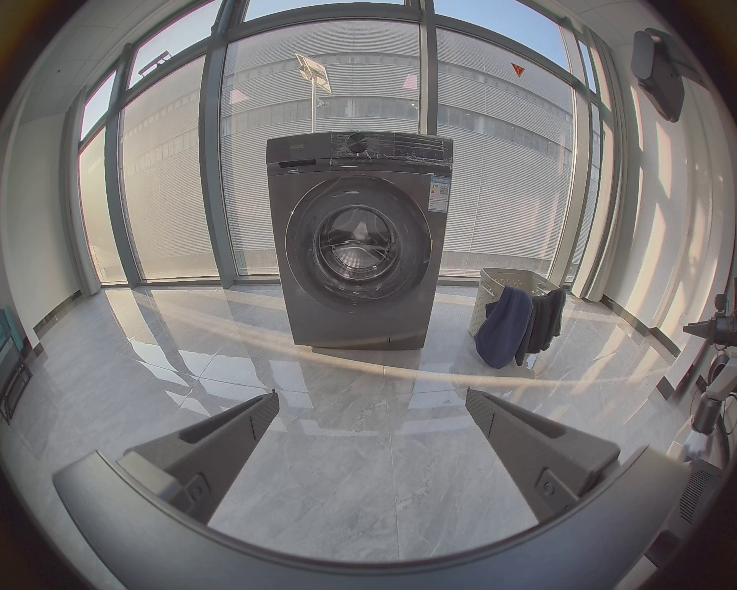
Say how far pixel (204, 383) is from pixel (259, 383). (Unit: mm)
About 258mm.
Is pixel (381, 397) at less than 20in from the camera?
No.
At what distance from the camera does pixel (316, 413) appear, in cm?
About 60.6cm.
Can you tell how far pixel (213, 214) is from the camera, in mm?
About 1142mm.
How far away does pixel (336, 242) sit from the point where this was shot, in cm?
About 65.6cm.
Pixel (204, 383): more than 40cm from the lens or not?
Yes.
